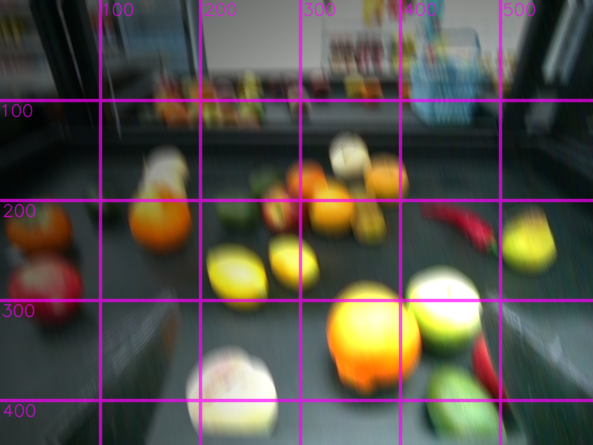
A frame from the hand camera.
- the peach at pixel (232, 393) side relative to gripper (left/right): left
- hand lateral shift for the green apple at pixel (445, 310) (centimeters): right: 15.9
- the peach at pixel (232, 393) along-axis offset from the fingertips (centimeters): 12.7
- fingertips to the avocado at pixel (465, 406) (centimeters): 29.4
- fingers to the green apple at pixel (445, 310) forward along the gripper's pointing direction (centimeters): 23.7
